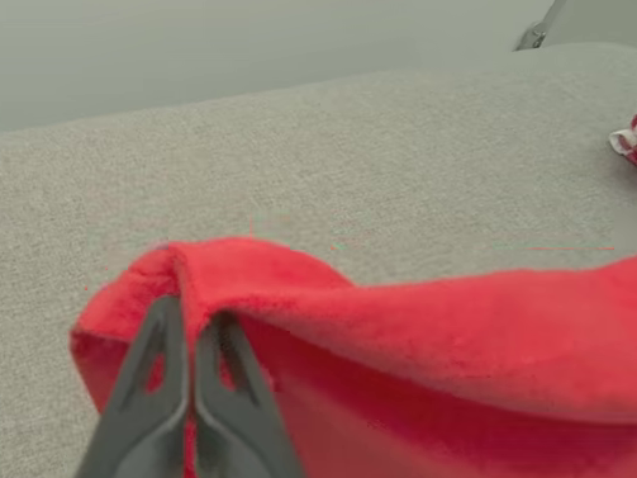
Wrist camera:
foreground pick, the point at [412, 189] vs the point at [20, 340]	The point at [20, 340]
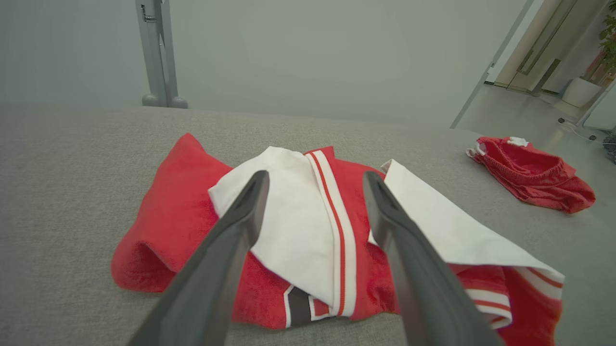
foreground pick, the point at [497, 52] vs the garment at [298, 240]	The garment at [298, 240]
